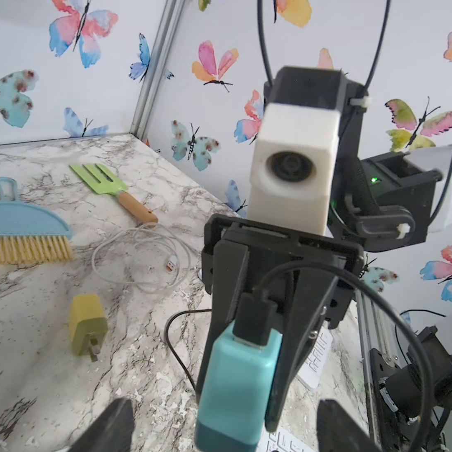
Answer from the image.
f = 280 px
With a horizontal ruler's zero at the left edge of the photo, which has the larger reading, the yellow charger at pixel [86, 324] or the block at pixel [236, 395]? The block
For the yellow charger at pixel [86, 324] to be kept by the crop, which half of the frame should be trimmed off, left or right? Right
